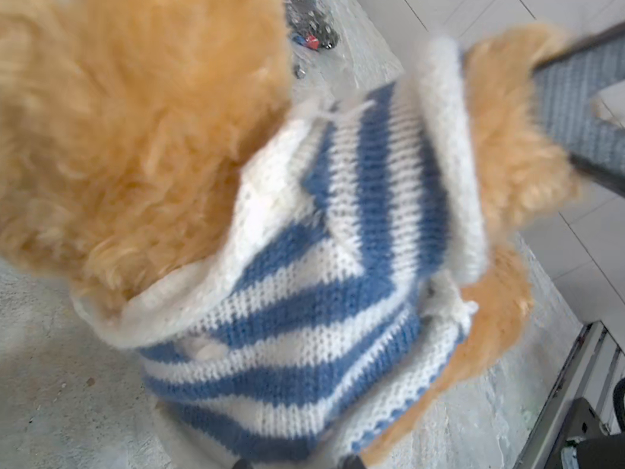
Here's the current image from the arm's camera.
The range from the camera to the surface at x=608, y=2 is 23 inches.
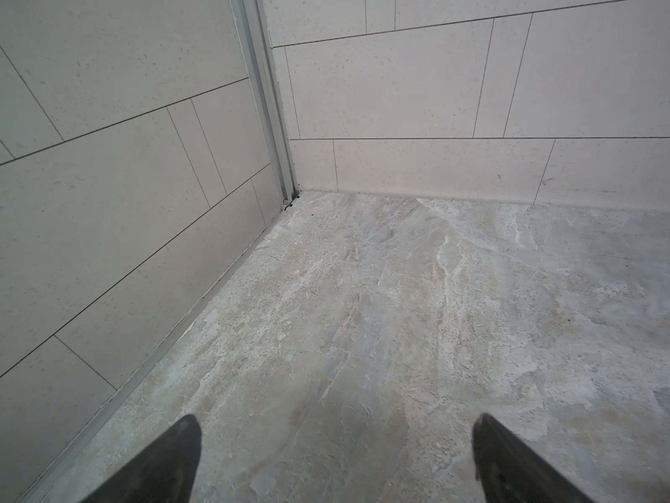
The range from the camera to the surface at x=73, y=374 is 10 inches.
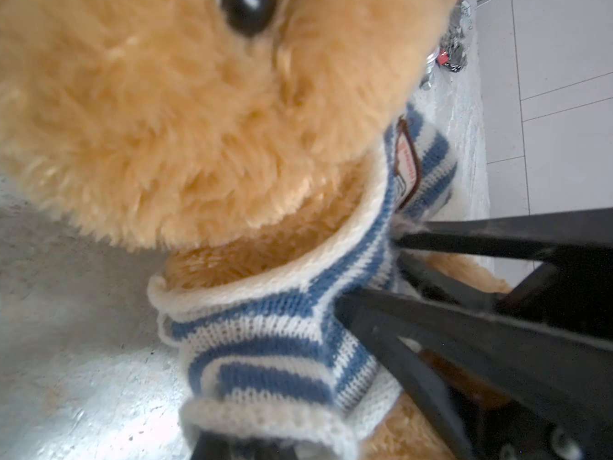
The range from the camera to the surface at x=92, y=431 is 4 inches.
